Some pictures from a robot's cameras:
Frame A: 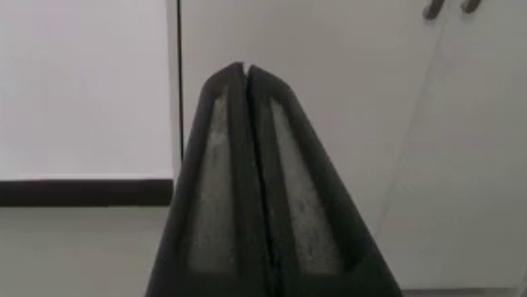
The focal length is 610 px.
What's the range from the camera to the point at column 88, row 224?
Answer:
I'd estimate 125.9 cm.
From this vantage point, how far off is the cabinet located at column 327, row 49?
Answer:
Roughly 67.2 cm.
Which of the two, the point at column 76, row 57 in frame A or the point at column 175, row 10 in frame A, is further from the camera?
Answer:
The point at column 76, row 57 in frame A.
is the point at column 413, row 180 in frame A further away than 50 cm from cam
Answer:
Yes
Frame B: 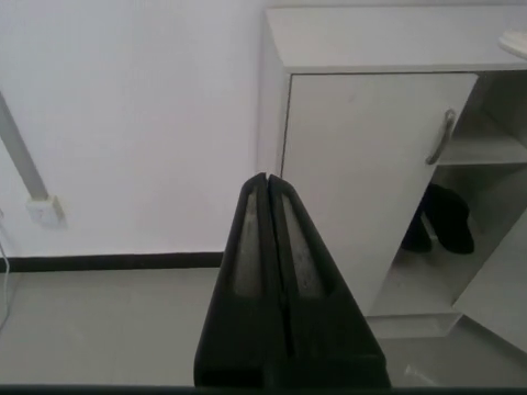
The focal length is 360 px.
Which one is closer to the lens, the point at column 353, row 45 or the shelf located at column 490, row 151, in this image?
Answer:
That would be the point at column 353, row 45.
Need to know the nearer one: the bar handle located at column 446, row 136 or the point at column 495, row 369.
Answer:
The bar handle located at column 446, row 136 is closer.
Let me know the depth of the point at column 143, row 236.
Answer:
I'd say 117.1 cm.
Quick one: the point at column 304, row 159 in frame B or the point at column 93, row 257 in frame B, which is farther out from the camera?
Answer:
My answer is the point at column 93, row 257 in frame B.
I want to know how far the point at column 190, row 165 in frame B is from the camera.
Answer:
The camera is 99.8 cm from the point at column 190, row 165 in frame B.
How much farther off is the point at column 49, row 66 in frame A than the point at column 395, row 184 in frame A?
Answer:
by 17.9 cm
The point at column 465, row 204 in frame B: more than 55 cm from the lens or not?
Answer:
Yes
